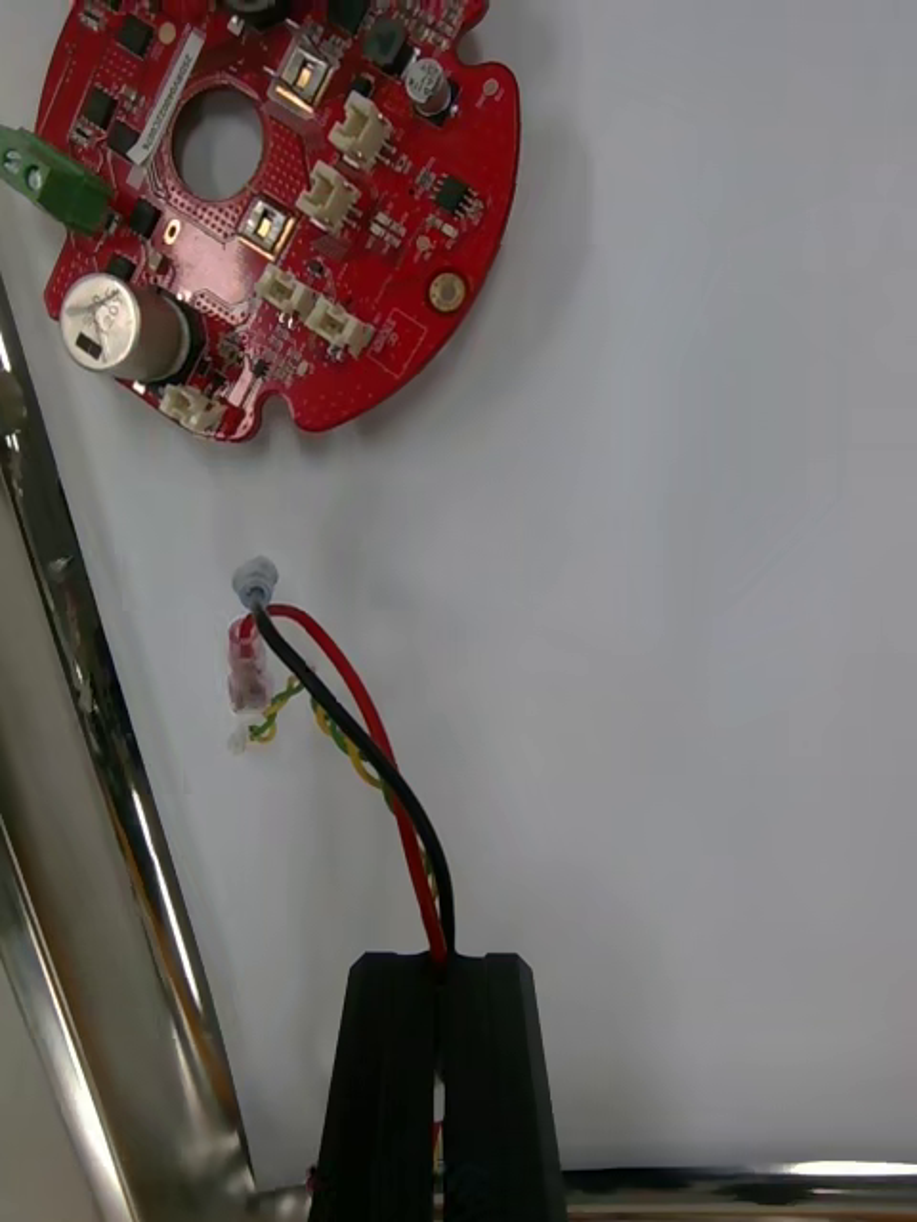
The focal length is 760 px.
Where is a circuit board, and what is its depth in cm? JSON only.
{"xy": [381, 188], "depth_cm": 12.3}
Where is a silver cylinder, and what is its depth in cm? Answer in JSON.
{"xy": [100, 325], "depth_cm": 12.3}
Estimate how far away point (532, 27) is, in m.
0.125
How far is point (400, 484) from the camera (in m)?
0.148
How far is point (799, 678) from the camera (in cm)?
14.8
